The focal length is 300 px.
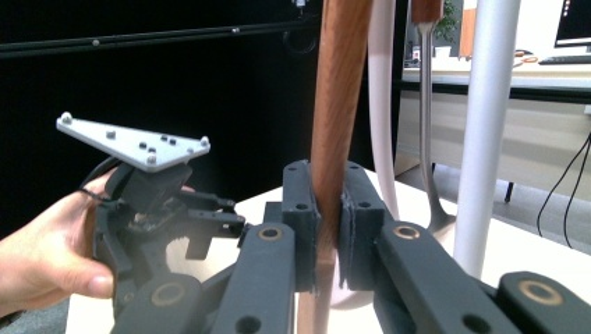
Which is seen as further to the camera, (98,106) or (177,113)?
(177,113)

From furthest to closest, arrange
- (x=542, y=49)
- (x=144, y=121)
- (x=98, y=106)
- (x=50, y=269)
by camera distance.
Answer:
(x=542, y=49) → (x=144, y=121) → (x=98, y=106) → (x=50, y=269)

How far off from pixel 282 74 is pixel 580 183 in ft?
4.206

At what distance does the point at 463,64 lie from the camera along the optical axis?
4.905 feet

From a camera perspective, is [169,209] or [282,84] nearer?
[169,209]

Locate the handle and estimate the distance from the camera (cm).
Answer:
[338, 105], 7.4 cm

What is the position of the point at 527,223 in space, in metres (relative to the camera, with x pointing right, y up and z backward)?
(1.098, -0.265, -1.409)

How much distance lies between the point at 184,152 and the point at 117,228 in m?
0.064

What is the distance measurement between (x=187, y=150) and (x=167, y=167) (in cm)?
1.7

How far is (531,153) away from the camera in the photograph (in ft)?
4.033

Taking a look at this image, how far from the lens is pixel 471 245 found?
0.180 meters

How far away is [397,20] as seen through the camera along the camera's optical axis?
3.998 ft

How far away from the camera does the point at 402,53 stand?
4.173ft

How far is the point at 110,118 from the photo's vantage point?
3.642 ft

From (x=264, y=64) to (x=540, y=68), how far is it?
3.655ft

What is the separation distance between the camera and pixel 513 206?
1.544 metres

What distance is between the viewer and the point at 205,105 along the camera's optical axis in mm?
1292

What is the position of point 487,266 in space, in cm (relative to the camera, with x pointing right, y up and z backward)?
(24.8, -12.8, -38.6)
